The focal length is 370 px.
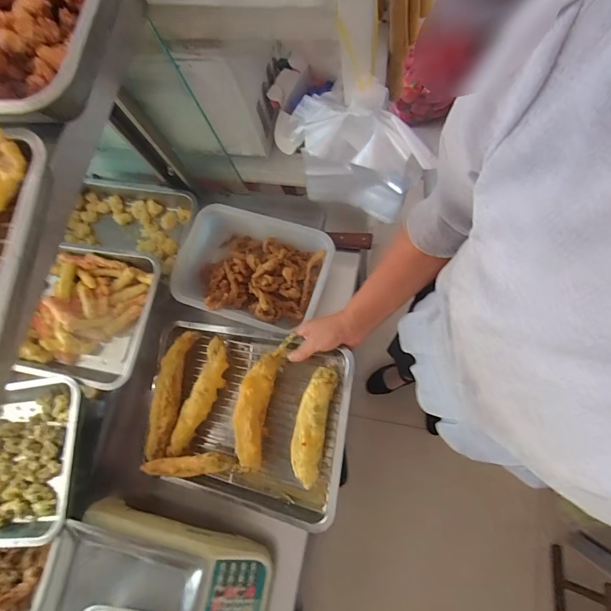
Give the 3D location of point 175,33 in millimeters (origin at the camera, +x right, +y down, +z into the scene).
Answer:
(-168, -354, 476)

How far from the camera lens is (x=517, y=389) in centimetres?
28.9

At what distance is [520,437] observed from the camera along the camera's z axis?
12.59 inches

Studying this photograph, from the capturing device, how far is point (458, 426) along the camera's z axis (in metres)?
0.466

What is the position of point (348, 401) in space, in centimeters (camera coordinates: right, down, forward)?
(6.6, 14.7, 56.5)

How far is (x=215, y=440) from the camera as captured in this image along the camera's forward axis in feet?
2.206

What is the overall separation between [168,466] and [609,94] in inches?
27.67

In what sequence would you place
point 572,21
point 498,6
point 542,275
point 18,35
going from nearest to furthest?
point 572,21 < point 542,275 < point 18,35 < point 498,6

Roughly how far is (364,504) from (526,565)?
1.787ft

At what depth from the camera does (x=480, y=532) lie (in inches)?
50.22

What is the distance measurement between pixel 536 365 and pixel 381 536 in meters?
1.404

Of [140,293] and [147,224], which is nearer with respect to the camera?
[140,293]

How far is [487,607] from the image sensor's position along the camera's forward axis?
3.965ft

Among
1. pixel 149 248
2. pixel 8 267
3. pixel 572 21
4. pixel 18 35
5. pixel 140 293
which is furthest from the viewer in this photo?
pixel 149 248

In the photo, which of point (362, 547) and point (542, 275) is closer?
point (542, 275)

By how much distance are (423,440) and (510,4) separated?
1.505 metres

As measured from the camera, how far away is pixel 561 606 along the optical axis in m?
1.087

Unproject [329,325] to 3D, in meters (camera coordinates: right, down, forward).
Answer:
(0.036, 0.031, 0.556)

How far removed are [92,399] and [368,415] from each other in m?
0.947

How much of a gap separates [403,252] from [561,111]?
304mm

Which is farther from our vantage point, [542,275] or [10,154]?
[10,154]

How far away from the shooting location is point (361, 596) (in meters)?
1.306

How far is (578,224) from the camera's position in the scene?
0.669ft
